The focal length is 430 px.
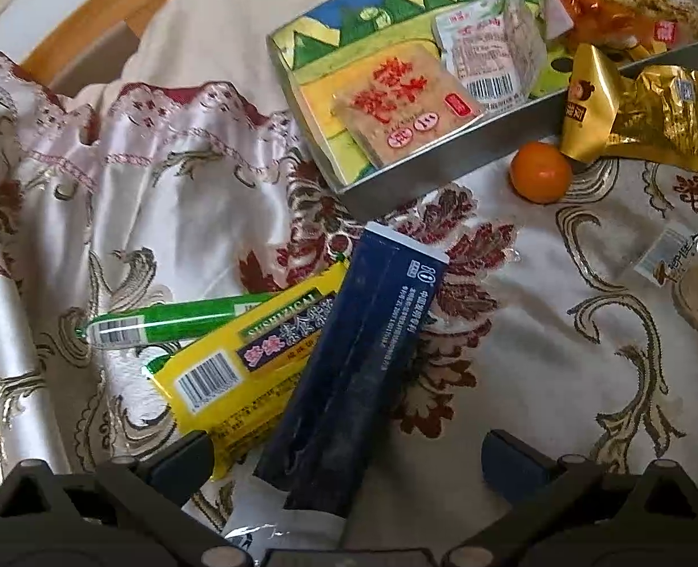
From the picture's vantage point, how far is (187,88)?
323 millimetres

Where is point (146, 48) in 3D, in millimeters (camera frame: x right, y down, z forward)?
(-199, -242, 342)

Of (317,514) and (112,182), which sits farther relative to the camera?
(112,182)

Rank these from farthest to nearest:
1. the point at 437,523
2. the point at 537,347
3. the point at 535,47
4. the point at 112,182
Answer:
the point at 112,182
the point at 535,47
the point at 537,347
the point at 437,523

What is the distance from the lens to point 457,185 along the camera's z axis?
23.6cm

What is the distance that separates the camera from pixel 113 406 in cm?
17.3

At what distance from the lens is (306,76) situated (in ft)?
1.148

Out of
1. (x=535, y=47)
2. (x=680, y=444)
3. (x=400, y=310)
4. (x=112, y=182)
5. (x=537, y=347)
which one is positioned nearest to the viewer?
(x=680, y=444)

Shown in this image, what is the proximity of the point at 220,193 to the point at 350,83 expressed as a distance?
12.2 cm

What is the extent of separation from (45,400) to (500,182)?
0.265 m

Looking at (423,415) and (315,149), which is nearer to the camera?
(423,415)

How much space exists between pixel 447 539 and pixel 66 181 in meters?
0.366

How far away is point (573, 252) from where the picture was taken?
0.607 feet

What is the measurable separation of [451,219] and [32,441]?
0.239 meters

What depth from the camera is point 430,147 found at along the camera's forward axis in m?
0.215

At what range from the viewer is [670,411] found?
0.113m

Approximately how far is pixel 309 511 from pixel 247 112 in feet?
1.037

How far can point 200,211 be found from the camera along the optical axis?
0.245 m

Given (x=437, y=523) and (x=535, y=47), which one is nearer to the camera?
(x=437, y=523)

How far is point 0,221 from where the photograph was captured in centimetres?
26.5

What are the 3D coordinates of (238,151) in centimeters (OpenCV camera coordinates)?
(-8.4, -10.3, 30.9)

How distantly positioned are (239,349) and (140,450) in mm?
64

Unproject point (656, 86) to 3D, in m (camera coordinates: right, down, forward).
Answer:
(0.171, -0.118, 0.173)
